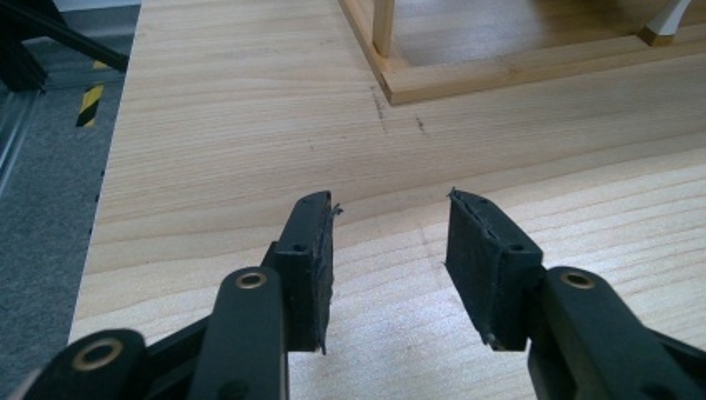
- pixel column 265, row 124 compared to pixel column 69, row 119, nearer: Pixel column 265, row 124.
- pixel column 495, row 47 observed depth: 248 millimetres.
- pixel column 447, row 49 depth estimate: 245 millimetres.
